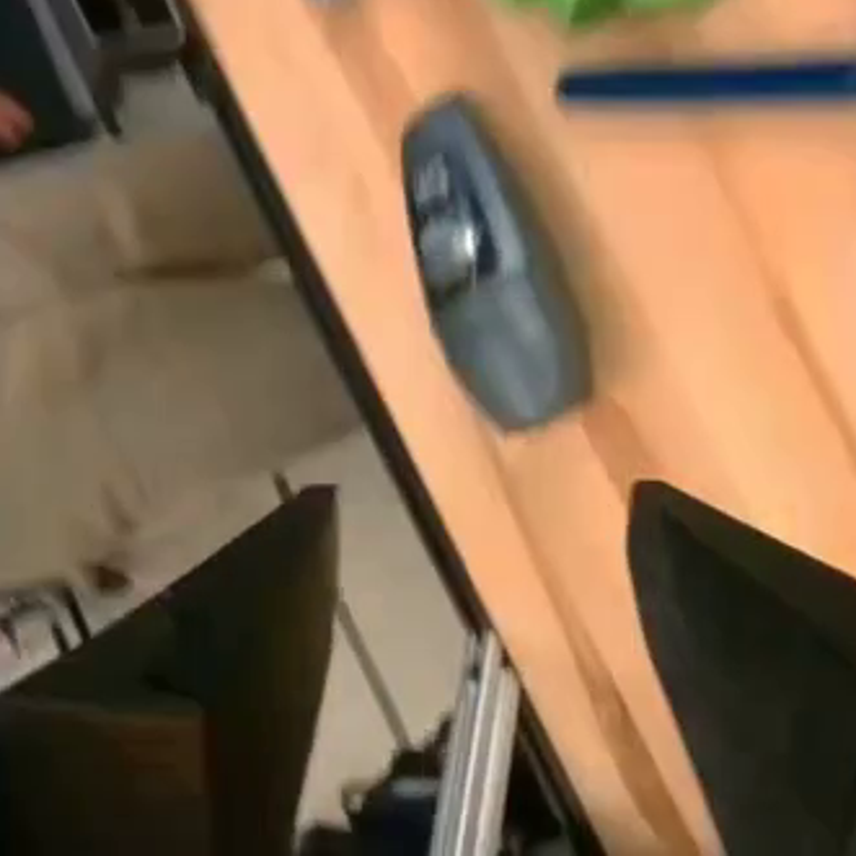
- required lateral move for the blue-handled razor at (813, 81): right
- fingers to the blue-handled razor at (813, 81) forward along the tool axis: 11.1 centimeters
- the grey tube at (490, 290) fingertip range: 15.2 centimeters
